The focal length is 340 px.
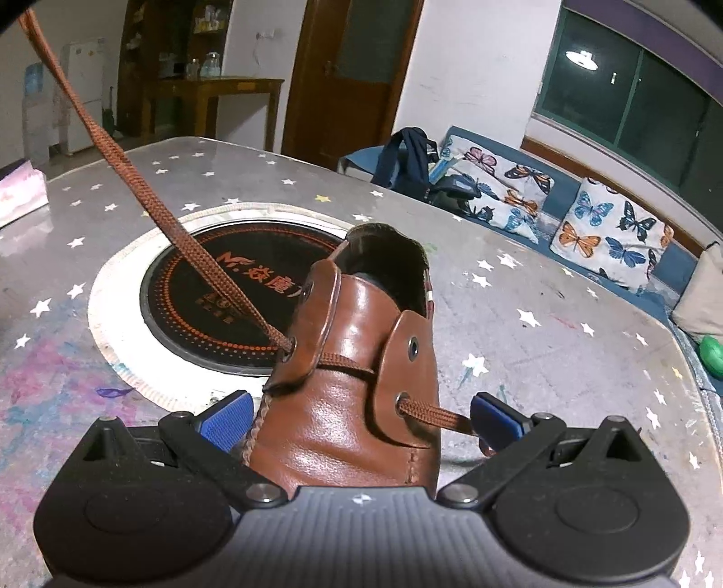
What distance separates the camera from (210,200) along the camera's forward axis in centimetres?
40.6

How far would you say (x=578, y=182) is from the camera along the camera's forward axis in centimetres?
144.6

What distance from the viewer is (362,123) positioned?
6.954 feet

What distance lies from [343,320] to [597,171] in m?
2.53

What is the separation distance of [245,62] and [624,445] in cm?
301.9

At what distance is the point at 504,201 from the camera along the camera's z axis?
1494 millimetres

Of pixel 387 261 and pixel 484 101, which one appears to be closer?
pixel 387 261

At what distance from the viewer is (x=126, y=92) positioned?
2643mm

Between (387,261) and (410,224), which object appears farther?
(410,224)

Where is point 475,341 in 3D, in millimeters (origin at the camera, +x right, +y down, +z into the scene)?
(101, 26, 285)

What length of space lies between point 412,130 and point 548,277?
964 mm

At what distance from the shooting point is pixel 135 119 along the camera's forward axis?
2793mm

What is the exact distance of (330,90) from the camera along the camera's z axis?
2.11 meters

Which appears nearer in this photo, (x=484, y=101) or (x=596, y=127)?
(x=484, y=101)

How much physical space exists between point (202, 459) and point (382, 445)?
0.09 meters

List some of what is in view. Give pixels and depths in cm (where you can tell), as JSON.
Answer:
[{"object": "brown shoe", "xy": [353, 394], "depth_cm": 13.8}, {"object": "lace", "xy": [149, 199]}, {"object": "starred table", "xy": [565, 326], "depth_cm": 33.9}, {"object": "open eyelet", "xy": [412, 347], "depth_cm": 15.5}]

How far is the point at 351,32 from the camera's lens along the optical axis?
180.9 centimetres

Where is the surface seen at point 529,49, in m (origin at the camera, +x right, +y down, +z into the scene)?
(0.931, -1.452, 1.253)
